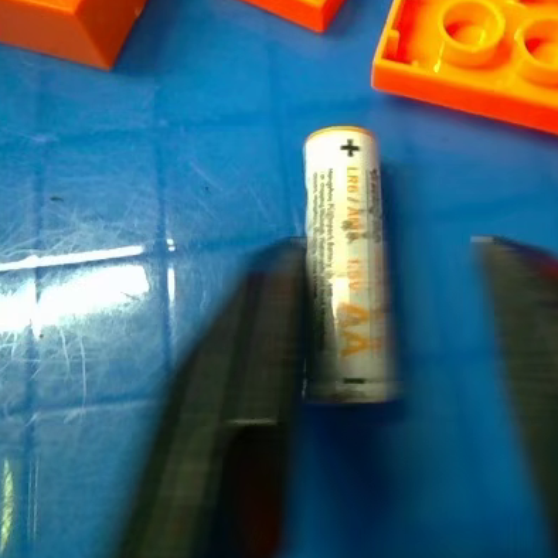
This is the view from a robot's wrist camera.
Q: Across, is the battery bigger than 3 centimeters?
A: no
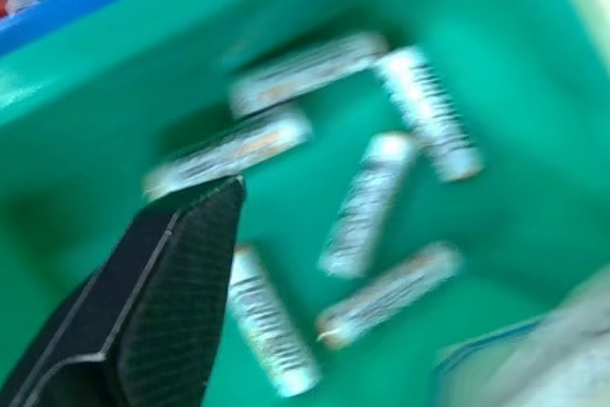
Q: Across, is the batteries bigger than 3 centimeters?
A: no
